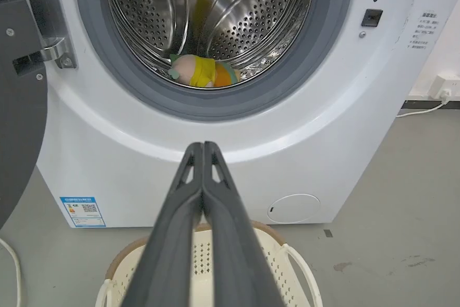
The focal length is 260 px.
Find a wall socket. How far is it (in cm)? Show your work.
Position in the image: (447, 82)
Edge pixels: (439, 99), (452, 74)
Size in pixels = √((452 − 439)² + (99 − 74)²) = 28 px
Real size ≈ 10.6 cm
Distance = focal length × real size ÷ size in pixels = 260 × 10.6 ÷ 28 = 98.4 cm
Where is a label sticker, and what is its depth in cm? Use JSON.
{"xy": [80, 205], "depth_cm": 52.4}
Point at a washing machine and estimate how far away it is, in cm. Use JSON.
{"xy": [32, 38], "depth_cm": 28.0}
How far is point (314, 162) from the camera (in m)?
0.468
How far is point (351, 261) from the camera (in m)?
0.563
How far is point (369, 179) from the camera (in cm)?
75.1
